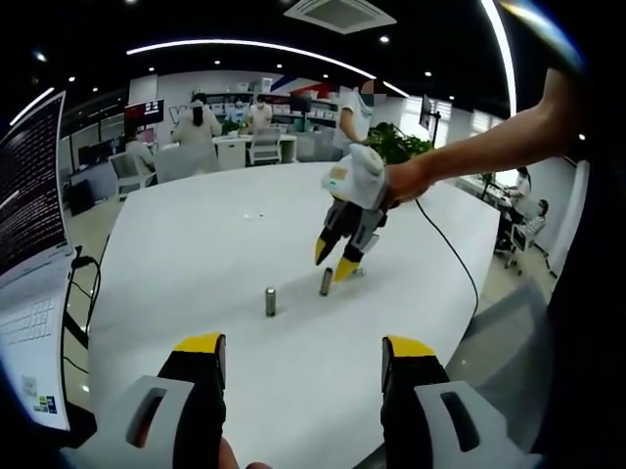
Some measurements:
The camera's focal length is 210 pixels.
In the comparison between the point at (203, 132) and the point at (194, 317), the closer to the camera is the point at (194, 317).
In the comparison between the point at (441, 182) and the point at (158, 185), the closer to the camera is the point at (158, 185).
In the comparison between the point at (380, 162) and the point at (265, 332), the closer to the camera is the point at (380, 162).
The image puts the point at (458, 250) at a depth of 54 cm.
